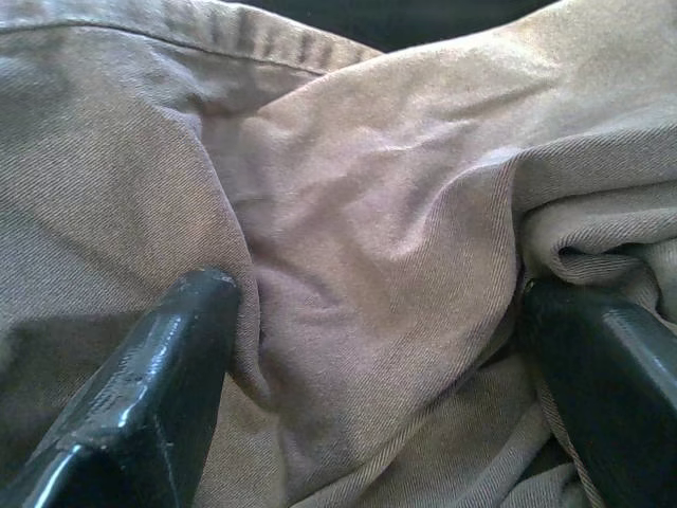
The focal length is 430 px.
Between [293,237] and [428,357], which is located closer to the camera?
[428,357]

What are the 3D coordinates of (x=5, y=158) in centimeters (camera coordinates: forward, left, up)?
(9.2, 7.3, 2.0)

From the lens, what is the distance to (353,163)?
112 millimetres

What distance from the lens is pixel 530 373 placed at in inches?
3.66

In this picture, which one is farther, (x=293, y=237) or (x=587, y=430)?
(x=293, y=237)

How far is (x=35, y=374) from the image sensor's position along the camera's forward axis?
0.086 m

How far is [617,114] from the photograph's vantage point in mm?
101

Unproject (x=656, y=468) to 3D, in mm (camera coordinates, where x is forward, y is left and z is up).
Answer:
(61, -45, -31)

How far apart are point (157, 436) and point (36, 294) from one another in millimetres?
50

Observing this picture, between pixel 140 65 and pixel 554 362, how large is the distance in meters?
0.114

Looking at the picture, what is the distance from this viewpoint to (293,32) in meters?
0.121

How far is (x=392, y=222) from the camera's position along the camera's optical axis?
0.101 m

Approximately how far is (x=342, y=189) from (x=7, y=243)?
0.243ft

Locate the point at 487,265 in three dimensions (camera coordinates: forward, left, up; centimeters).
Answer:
(8.6, -2.9, -0.2)

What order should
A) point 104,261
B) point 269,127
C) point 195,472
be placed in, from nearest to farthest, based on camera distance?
1. point 195,472
2. point 104,261
3. point 269,127

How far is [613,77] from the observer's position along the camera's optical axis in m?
0.106

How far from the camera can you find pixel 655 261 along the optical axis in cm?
8.1

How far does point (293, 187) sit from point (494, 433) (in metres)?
0.074

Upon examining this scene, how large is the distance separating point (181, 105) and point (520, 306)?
0.304 feet

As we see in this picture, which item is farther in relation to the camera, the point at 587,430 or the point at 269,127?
the point at 269,127

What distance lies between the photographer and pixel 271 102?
12.3cm

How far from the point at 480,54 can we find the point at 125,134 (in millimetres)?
93

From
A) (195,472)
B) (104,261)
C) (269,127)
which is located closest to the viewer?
(195,472)
